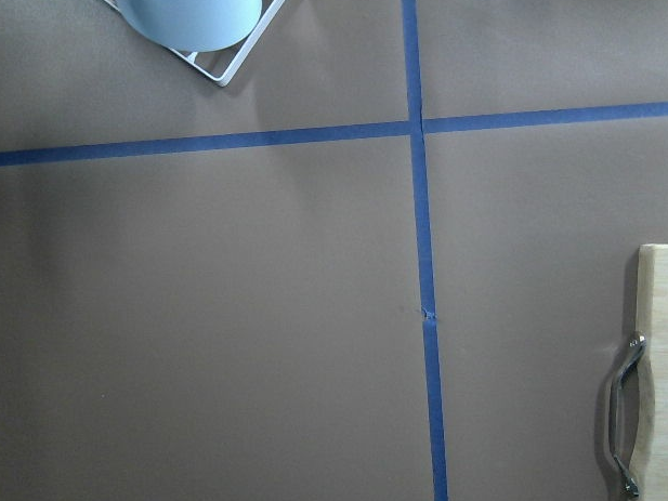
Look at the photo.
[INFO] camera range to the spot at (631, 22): 350 mm
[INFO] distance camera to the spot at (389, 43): 351 mm
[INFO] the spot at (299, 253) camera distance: 357 mm
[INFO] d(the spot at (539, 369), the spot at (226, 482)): 239 mm
